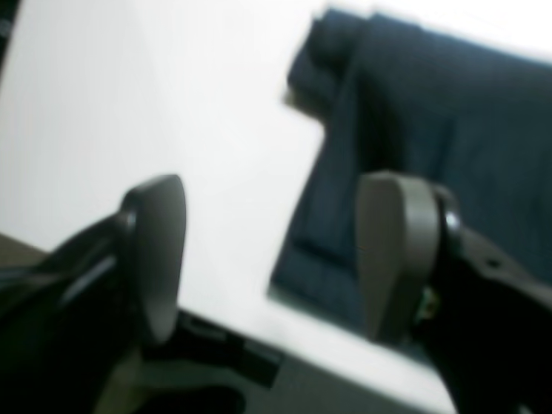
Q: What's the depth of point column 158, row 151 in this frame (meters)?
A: Maybe 0.211 meters.
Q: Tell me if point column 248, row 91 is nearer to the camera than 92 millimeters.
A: No
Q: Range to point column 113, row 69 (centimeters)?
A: It's 22.4 centimeters away.
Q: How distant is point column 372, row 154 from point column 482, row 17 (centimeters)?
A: Roughly 7.8 centimeters.
